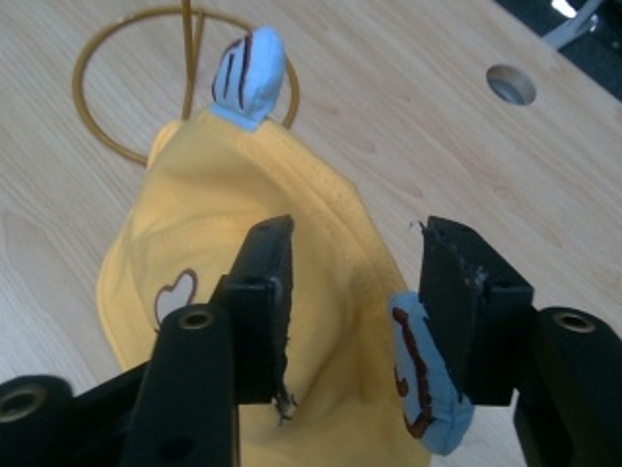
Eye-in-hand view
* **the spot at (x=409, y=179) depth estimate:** 12.5 in.
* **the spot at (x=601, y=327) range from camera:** 2.6 in.
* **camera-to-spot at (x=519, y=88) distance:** 15.2 in.
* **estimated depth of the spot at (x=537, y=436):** 2.6 in.
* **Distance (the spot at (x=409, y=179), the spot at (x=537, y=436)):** 10.4 in.
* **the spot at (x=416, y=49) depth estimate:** 15.0 in.
